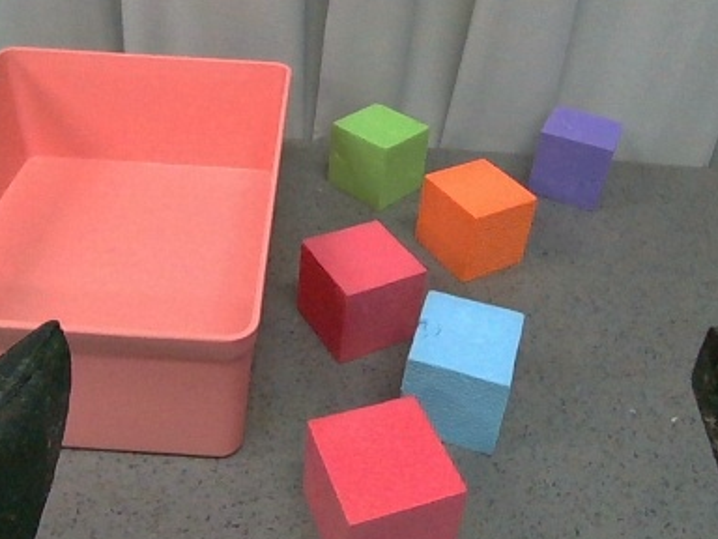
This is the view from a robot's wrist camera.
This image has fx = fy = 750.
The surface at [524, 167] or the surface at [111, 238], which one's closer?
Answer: surface at [111, 238]
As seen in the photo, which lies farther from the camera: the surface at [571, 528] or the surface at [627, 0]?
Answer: surface at [627, 0]
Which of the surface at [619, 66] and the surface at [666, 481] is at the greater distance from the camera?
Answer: surface at [619, 66]
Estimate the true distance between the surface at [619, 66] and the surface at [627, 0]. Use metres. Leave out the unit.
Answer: 0.060
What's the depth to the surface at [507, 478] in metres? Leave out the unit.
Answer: 0.431
